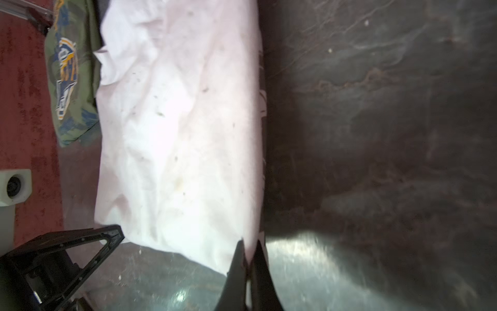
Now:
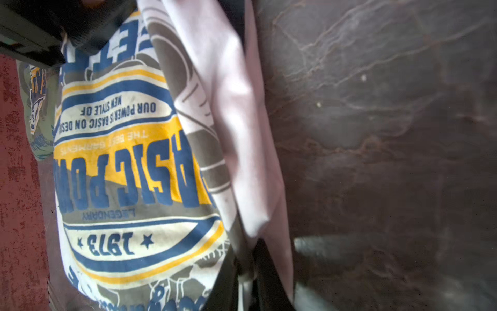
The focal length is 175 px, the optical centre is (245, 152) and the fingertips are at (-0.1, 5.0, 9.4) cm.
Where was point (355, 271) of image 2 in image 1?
[362, 183]
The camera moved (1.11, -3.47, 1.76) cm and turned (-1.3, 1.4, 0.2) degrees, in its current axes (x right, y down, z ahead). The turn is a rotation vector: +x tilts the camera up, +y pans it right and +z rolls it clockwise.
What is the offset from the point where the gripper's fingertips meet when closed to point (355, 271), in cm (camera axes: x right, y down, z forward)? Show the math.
Same point in image 1: (362, 183)
Lens distortion: small
With the camera's turn undone = (362, 183) rotated by (1.3, -1.4, -0.2) degrees = (356, 178)
Shift in y = 178 - 271 = -93 px
Pixels from centre = 178 - 152 = 26 px
Depth = (focal length * move down - pixels from centre * move ahead) / shift = (175 * (-3.47) - 26 * 1.76) / (-93) = (-607.25 - 45.76) / (-93) = -653.01 / (-93) = 7.0 cm
Right of the camera: about 4.5 cm
Down from the camera: about 4.5 cm
From the fingertips = (right, down, depth) - fingertips = (4.5, 4.5, 7.0) - (-0.1, 5.0, 9.4) = (4.6, -0.5, -2.4) cm
Would the fingertips close on that exact spot? maybe
